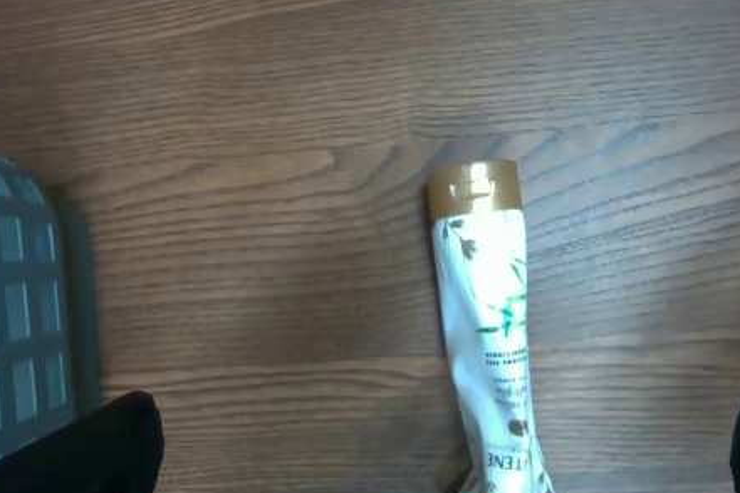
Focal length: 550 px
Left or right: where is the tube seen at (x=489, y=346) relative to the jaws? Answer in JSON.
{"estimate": "right"}

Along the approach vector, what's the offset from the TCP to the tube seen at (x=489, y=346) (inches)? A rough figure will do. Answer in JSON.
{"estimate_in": 5}

